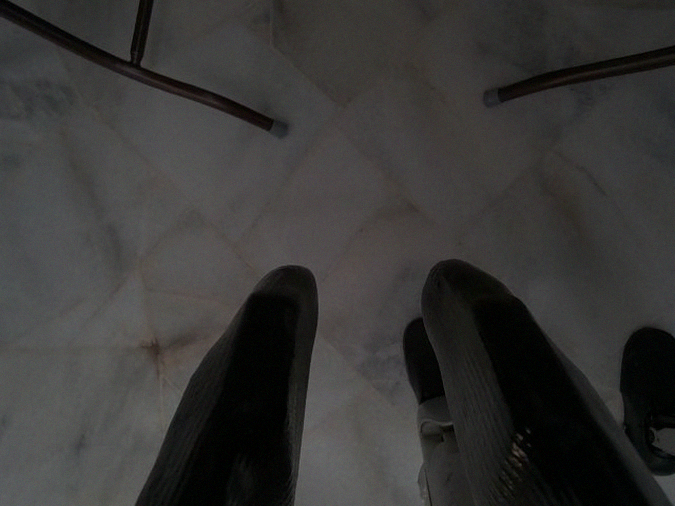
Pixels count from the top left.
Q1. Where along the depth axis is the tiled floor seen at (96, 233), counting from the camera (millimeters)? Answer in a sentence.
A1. Relative to the camera, the tiled floor seen at (96, 233) sits at a depth of 762 millimetres.

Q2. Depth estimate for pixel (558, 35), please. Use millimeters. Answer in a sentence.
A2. Seen from the camera, pixel (558, 35) lies at a depth of 665 millimetres.

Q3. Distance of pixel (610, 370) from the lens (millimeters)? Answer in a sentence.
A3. The range from the camera to pixel (610, 370) is 628 millimetres.

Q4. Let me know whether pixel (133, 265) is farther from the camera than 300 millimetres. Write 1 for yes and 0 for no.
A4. 1

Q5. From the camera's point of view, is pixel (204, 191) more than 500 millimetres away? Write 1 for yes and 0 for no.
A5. 1

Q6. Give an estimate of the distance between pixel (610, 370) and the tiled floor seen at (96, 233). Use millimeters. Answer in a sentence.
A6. The vector from pixel (610, 370) to the tiled floor seen at (96, 233) has a length of 867 millimetres.

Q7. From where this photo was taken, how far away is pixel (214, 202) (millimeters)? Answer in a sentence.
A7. The camera's distance to pixel (214, 202) comes out to 726 millimetres.

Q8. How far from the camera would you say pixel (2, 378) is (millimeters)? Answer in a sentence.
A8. Pixel (2, 378) has a depth from the camera of 772 millimetres.

